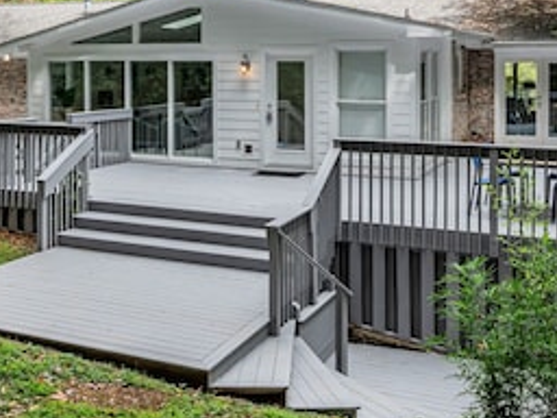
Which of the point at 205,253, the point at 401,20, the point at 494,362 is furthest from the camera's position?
the point at 401,20

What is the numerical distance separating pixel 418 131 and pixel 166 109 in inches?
169

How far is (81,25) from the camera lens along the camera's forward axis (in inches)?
495

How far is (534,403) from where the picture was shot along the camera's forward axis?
616cm

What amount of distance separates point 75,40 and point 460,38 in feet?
21.8

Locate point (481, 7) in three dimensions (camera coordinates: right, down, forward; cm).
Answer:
(380, -381, 1424)

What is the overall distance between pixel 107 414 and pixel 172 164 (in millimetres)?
8392

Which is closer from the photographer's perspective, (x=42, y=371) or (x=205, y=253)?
(x=42, y=371)

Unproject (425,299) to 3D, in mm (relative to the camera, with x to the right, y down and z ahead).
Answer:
(1675, 1013, 9103)

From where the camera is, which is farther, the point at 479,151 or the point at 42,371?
the point at 479,151

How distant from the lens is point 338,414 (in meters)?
5.60

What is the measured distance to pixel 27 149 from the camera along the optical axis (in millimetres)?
10076

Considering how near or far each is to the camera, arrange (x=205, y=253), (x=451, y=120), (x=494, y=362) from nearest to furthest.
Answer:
(x=494, y=362) < (x=205, y=253) < (x=451, y=120)

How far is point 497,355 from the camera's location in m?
5.28

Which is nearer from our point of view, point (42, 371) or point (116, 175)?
point (42, 371)

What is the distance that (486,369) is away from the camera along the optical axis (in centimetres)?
544

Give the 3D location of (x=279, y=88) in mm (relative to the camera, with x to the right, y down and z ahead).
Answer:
(4, -1987, 12255)

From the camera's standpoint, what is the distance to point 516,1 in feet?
47.0

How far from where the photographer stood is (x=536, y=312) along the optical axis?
5262 mm

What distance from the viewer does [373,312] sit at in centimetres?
939

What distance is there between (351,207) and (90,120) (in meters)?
5.42

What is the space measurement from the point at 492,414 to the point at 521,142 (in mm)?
9461

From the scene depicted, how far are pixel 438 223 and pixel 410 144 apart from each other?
0.98m
